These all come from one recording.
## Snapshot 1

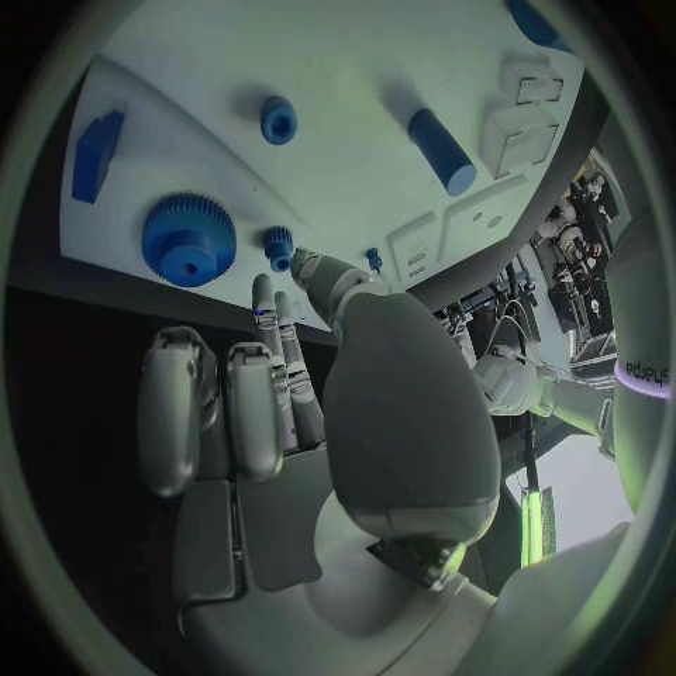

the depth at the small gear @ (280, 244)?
12.1 centimeters.
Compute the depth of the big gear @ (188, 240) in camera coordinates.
8.2 centimeters.
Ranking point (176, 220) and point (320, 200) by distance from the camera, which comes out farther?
Point (320, 200).
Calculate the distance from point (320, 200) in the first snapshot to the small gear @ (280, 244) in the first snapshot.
3.6 centimeters.
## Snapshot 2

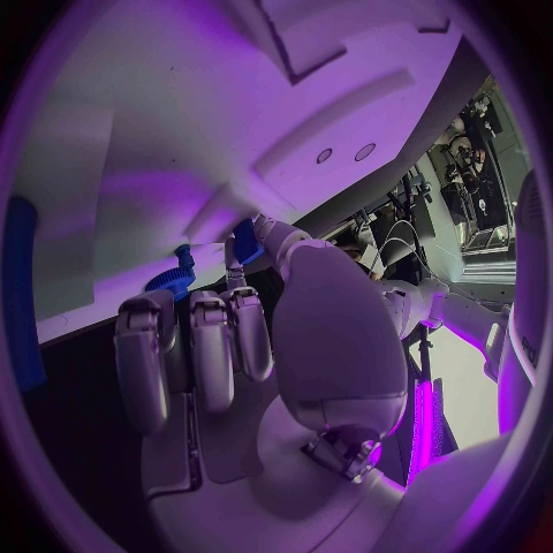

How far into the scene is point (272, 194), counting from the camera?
12.1 centimeters.
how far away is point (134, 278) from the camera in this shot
10.9 centimeters.
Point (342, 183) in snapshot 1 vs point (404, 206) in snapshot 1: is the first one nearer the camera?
Yes.
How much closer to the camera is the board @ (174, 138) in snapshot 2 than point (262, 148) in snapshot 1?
2.1 centimeters.
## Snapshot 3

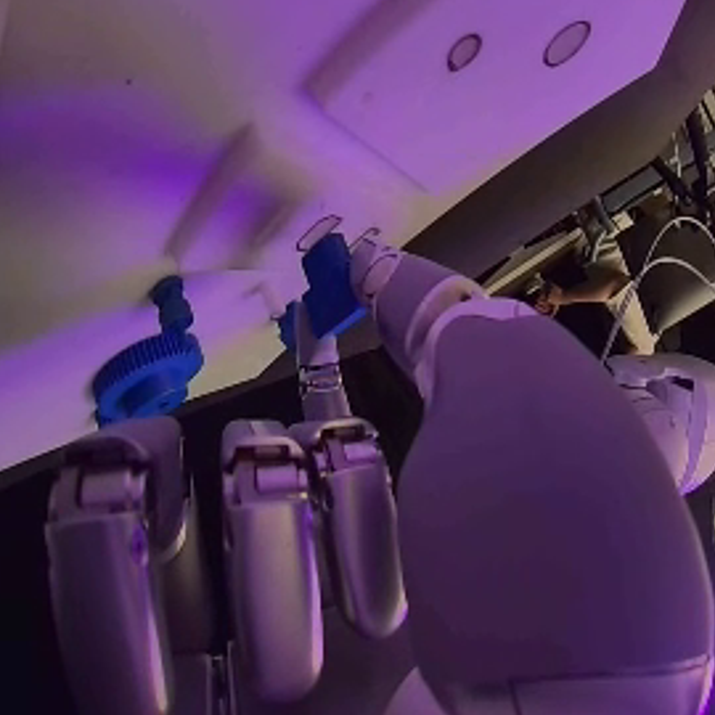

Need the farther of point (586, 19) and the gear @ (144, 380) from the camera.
The gear @ (144, 380).
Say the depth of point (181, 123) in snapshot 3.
7.9 centimeters.
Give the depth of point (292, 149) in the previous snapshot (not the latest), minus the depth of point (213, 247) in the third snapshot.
-4.5 centimeters.
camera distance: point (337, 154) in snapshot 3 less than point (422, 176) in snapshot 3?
Yes.
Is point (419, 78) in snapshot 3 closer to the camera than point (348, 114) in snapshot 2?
No.
